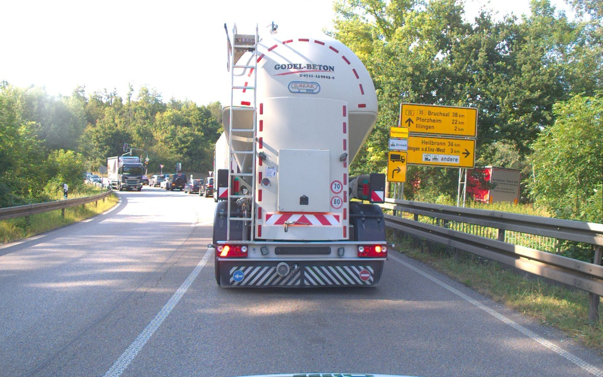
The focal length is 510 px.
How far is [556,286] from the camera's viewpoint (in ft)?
25.4

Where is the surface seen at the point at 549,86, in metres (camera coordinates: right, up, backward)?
(11.58, 4.51, -24.17)

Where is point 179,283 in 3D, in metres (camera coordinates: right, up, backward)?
(-1.95, -1.43, -7.75)

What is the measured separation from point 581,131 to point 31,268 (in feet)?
49.7

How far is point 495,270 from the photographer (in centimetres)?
864

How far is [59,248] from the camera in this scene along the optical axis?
11.8m

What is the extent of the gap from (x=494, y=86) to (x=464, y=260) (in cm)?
1668

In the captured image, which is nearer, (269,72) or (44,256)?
(269,72)

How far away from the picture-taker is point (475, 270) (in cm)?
863

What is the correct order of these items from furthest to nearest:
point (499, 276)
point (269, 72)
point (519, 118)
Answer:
point (519, 118) → point (499, 276) → point (269, 72)

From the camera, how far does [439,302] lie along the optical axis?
6956 millimetres

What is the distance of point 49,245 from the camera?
12.5 meters

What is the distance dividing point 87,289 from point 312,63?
4.49 metres

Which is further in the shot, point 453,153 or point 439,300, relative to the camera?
point 453,153

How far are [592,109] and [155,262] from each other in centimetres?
1266

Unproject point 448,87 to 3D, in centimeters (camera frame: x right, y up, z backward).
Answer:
(660, 433, -2346)

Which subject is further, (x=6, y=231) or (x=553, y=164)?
(x=553, y=164)

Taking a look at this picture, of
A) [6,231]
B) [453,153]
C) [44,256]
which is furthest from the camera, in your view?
[453,153]

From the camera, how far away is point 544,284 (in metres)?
7.74

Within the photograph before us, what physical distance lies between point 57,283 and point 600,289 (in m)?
7.34

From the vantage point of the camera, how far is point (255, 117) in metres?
7.38

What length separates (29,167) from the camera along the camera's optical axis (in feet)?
71.1

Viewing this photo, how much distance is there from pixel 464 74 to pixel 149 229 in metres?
17.0
